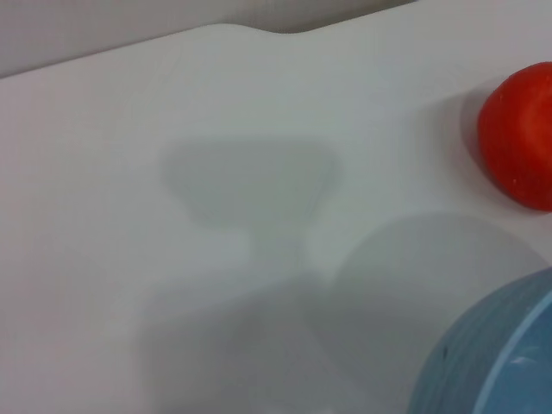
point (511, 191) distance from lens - 302 mm
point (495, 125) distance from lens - 290 mm
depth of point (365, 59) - 343 mm
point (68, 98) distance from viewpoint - 326 mm
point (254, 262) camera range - 297 mm
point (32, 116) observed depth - 321 mm
